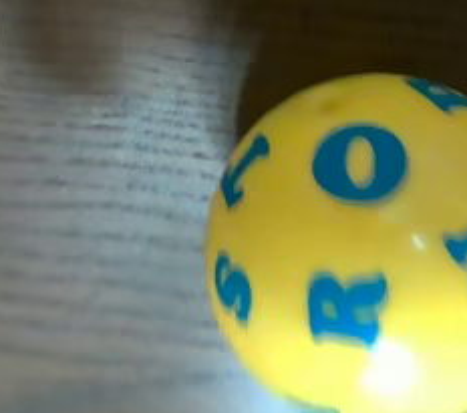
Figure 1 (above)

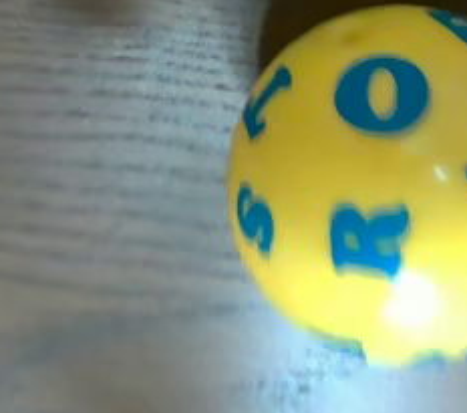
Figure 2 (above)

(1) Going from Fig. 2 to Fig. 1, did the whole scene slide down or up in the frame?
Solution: Down
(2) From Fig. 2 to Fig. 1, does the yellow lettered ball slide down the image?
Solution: Yes
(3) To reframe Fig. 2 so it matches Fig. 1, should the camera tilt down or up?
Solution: Up
